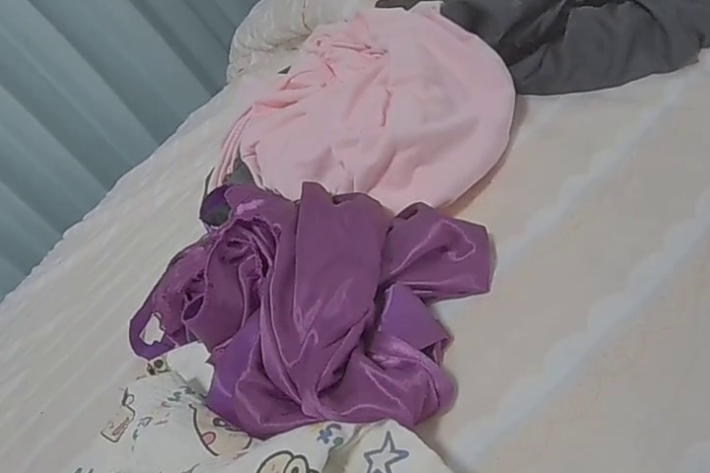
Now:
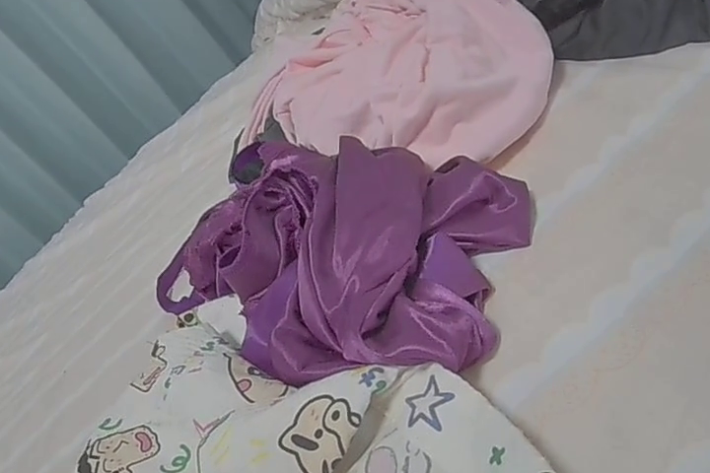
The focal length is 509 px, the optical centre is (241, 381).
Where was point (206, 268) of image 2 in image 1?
[175, 315]
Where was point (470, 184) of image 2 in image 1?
[428, 232]
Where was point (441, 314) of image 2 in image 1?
[396, 370]
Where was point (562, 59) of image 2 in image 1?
[524, 94]
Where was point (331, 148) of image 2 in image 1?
[295, 193]
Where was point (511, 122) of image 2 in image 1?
[472, 164]
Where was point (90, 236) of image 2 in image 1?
[68, 272]
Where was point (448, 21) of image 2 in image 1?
[409, 61]
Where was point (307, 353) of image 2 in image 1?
[269, 405]
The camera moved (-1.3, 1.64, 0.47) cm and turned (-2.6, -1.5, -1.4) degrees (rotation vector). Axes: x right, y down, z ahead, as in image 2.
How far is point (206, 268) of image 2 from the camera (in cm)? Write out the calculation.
In image 1: (175, 315)
Lens distortion: small
Corrected for the turn = (175, 315) rotated by (2.6, 1.5, 1.4) degrees = (190, 290)
Parallax in y = 290 - 268 = 22 px
Pixels from centre = 290 - 381 = -91 px
Depth = (focal length * move down - pixels from centre * move ahead) / parallax = (509 * 1.64 - (-91) * 0.47) / 22 = (834.76 - (-42.77)) / 22 = 877.53 / 22 = 39.9 cm
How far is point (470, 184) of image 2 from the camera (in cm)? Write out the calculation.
In image 1: (428, 232)
Lens distortion: too large to triangulate
Depth by eye ≈ 24.7 cm
